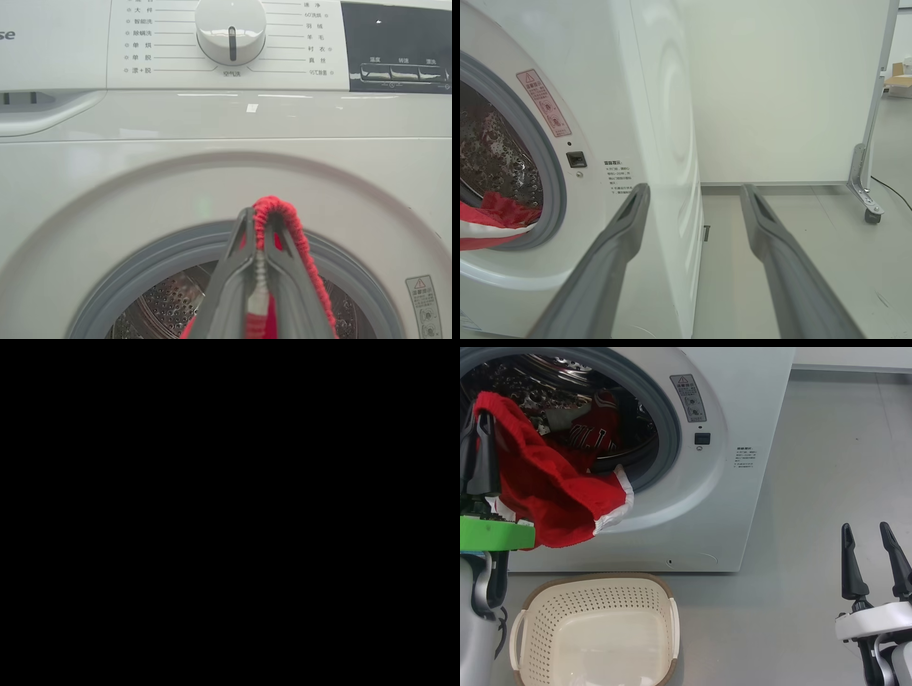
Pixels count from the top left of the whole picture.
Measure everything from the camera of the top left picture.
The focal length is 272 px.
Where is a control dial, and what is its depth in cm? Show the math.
Position in the image: (231, 25)
Edge pixels: (196, 26), (267, 26)
Apparent size = 267 - 196 = 71 px
Real size ≈ 5.0 cm
Depth = focal length × real size / apparent size = 272 × 5.0 / 71 = 19.2 cm
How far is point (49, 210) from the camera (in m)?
0.202
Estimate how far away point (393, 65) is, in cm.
22.3
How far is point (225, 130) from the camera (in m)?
0.211
